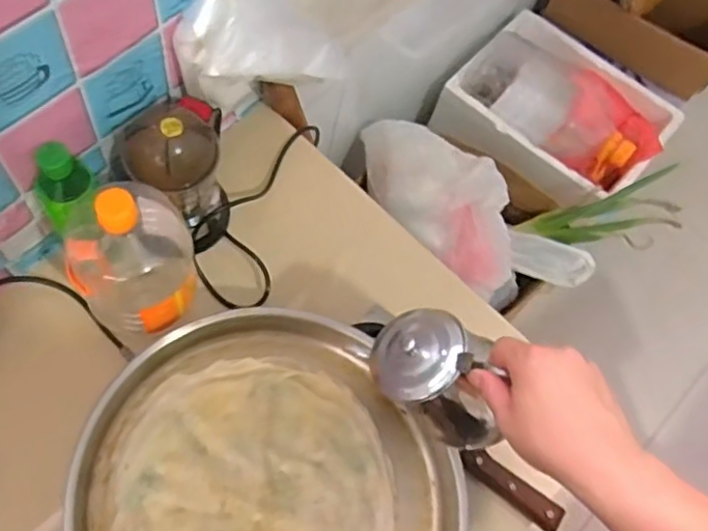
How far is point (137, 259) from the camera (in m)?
0.606
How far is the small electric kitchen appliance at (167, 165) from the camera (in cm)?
75.3
